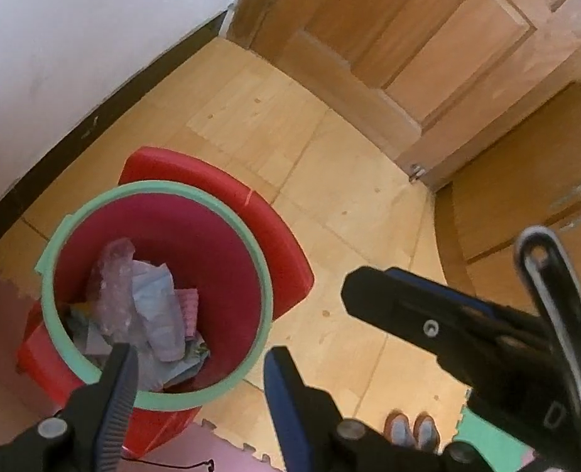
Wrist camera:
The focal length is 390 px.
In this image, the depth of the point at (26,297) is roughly 69.1 cm.
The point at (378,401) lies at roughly 101.5 cm from the camera.
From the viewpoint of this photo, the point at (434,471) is 7.3 cm away.
